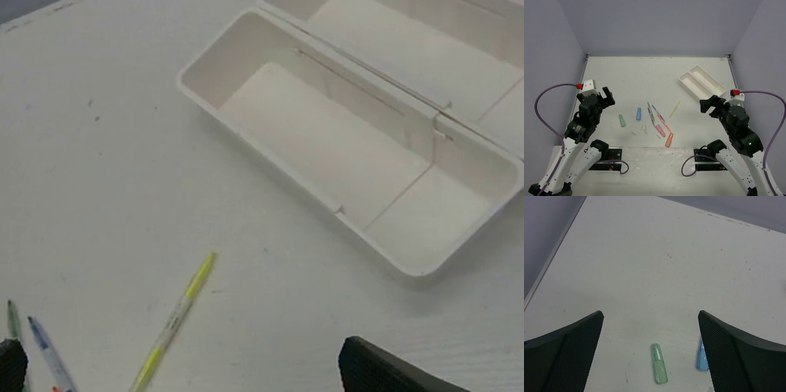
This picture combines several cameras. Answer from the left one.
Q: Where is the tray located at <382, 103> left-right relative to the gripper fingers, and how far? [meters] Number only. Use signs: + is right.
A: +0.145
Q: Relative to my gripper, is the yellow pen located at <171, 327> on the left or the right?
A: left
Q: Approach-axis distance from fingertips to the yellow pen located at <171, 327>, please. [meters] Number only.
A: 0.170
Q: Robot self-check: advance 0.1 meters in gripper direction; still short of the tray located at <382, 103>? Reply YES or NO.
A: YES
